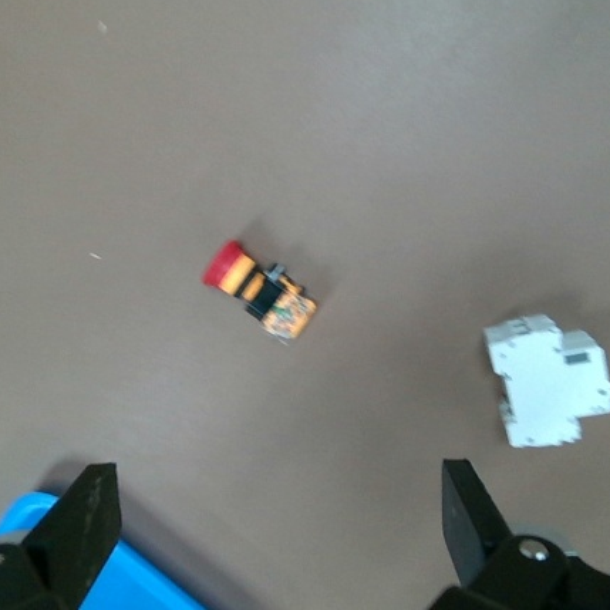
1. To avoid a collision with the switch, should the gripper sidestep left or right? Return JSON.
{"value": "right"}
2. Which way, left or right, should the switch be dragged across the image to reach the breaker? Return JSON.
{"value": "right"}
